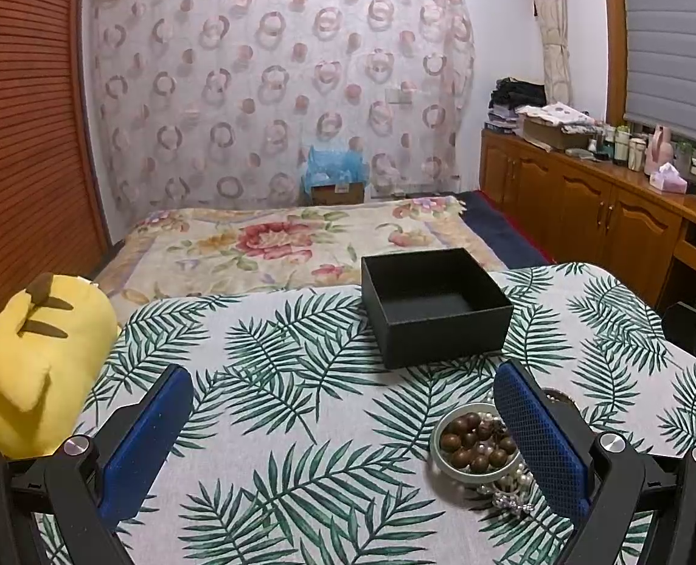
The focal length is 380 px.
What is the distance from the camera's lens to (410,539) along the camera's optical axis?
0.204 meters

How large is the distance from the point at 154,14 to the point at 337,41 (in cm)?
108.9

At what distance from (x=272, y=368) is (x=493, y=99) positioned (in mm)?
2336

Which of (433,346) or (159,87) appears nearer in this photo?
(433,346)

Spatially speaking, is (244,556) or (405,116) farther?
(405,116)

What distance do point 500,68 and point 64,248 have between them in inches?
98.31

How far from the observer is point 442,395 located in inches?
12.45

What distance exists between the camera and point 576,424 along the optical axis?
74 millimetres

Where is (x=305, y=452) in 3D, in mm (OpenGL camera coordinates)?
(-33, -133, -269)

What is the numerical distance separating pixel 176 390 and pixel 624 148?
2.036 meters

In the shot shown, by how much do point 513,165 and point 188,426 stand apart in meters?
2.133

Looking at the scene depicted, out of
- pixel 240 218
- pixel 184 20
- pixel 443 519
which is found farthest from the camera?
pixel 184 20

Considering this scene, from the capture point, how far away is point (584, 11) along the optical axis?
1.398 m

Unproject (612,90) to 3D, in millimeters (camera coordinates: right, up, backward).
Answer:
(1432, 998, -1437)

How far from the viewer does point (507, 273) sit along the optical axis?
0.478 metres

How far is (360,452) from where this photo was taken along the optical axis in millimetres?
268

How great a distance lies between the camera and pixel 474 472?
0.736 ft

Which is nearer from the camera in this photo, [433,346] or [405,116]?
[433,346]

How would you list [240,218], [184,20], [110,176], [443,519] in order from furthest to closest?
[110,176] > [184,20] > [240,218] > [443,519]

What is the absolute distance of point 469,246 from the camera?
3.996ft

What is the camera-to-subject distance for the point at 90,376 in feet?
1.720

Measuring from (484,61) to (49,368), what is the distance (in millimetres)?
2530

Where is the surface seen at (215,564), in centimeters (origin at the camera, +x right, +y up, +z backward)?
(-8.5, -18.7, -18.2)
